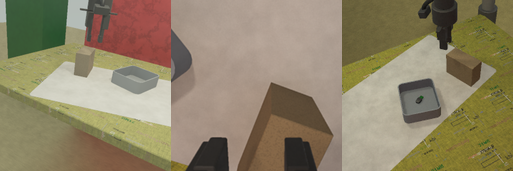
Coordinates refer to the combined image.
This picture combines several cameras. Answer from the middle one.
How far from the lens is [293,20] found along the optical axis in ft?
0.74

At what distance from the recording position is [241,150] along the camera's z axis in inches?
10.86

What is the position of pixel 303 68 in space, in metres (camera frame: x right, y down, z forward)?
(0.054, -0.020, 0.240)

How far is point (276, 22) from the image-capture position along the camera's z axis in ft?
0.74

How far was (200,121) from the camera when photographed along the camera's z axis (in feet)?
0.88

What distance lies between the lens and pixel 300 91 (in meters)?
0.25

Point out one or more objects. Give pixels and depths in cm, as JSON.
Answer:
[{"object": "box", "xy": [268, 158], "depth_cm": 17.3}]

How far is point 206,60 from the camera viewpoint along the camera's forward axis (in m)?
0.24

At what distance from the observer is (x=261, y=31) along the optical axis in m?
0.23

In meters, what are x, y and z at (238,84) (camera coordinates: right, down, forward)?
(-0.021, -0.002, 0.250)

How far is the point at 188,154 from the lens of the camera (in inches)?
11.09
